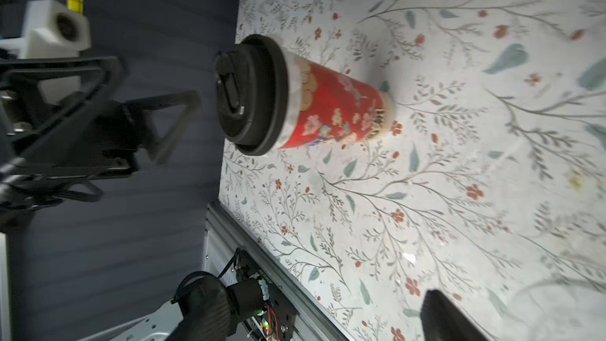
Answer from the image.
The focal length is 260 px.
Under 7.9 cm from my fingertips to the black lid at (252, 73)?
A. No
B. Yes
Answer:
A
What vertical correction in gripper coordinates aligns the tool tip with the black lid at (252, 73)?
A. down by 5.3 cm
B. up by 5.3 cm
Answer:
B
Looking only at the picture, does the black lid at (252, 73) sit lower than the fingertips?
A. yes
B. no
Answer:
B
